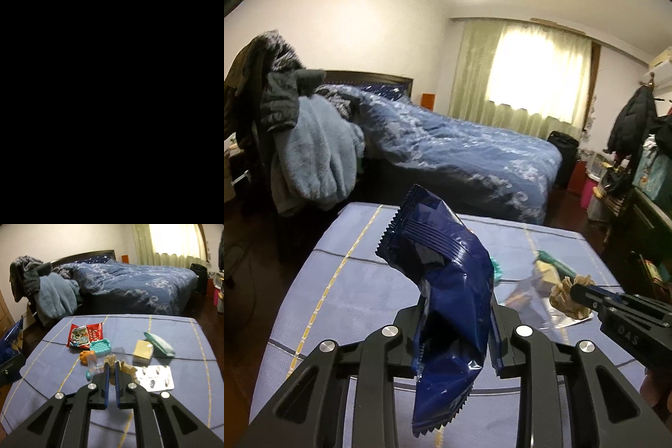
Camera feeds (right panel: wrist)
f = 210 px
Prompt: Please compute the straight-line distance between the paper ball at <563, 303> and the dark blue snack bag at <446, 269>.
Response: Approximately 0.168 m.

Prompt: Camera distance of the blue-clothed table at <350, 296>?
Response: Looks like 0.231 m.

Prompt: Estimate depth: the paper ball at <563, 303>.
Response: 0.186 m or so.

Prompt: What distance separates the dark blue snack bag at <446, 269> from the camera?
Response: The camera is 0.090 m from the dark blue snack bag at <446, 269>.

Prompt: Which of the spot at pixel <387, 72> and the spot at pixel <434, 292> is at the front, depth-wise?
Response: The spot at pixel <434, 292> is nearer.

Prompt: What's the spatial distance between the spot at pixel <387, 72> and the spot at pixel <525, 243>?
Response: I'd say 2.729 m.

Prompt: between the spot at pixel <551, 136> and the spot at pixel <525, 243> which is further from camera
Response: Looks like the spot at pixel <551, 136>.

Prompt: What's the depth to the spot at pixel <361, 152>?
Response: Around 0.662 m.

